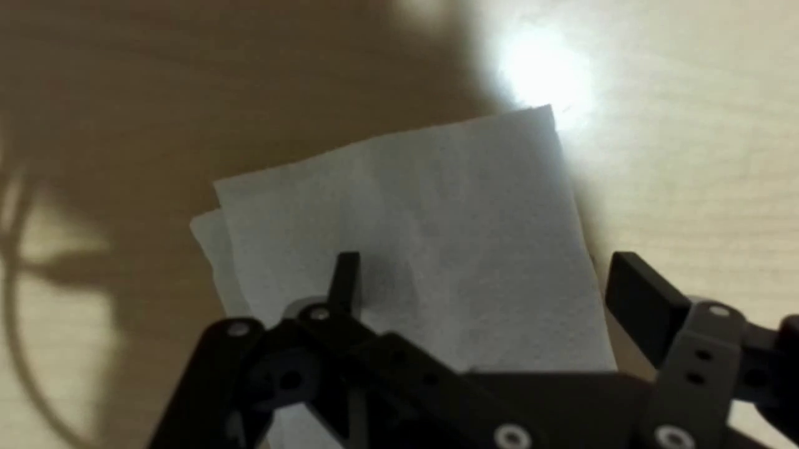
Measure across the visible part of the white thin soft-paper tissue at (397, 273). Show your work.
Physical span ≈ 13.1 cm
Endpoints: (248, 304), (581, 235)
Apparent span = √((581 − 248)² + (304 − 235)²) = 340 px
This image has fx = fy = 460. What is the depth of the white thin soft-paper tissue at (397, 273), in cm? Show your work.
Depth = focal length × physical span / apparent span = 460 × 13.1 / 340 = 17.7 cm
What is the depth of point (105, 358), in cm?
18.1
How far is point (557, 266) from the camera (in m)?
0.177
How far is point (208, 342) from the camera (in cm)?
10.3
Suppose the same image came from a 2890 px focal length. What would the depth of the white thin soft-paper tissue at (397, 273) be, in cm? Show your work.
Depth = focal length × physical span / apparent span = 2890 × 13.1 / 340 = 111.3 cm
